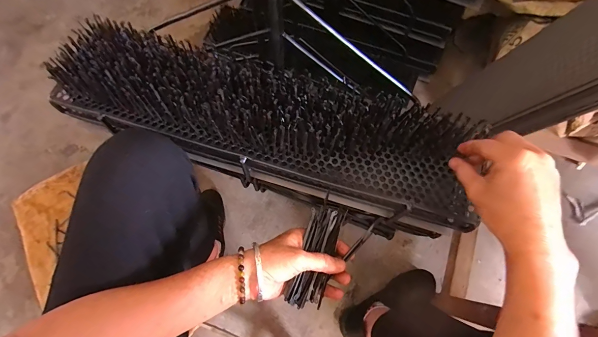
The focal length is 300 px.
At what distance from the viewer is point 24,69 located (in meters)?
1.026

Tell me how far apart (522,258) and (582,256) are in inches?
34.15

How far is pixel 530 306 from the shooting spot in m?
0.236

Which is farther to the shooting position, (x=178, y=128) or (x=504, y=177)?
(x=178, y=128)

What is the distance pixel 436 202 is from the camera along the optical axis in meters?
0.372

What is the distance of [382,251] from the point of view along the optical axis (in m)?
0.771

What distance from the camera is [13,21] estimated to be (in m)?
1.037

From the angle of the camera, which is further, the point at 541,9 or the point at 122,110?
the point at 541,9

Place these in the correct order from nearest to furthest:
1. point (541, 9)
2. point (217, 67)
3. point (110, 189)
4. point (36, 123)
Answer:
point (110, 189) < point (217, 67) < point (541, 9) < point (36, 123)

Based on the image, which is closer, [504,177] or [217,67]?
[504,177]

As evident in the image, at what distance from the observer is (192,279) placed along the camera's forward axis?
0.315 metres

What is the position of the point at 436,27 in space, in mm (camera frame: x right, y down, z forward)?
(337, -345, 730)

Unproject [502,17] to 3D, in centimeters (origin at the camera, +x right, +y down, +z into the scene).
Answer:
(59.7, -44.3, 87.2)

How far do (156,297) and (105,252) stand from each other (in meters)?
0.096

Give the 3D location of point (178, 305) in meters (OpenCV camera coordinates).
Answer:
(-0.123, 0.139, 0.304)

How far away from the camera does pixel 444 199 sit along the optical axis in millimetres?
377

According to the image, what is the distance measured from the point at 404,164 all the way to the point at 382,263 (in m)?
0.446

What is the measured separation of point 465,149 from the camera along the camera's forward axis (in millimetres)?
330

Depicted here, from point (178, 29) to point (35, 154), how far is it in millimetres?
593

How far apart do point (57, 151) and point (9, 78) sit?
0.360m

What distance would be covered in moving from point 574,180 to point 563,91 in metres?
0.608

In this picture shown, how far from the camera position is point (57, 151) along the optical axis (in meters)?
0.936

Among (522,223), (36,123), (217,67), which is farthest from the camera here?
(36,123)
